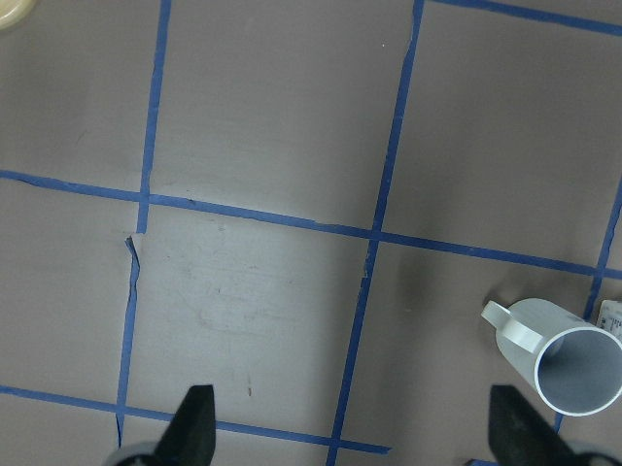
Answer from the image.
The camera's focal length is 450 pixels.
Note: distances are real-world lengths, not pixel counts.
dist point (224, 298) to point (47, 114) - 257 mm
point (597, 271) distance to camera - 475 mm
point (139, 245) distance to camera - 471 mm
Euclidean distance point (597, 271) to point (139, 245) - 482 mm
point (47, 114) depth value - 451 mm
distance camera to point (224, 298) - 479 mm
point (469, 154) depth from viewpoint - 456 mm
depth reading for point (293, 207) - 465 mm
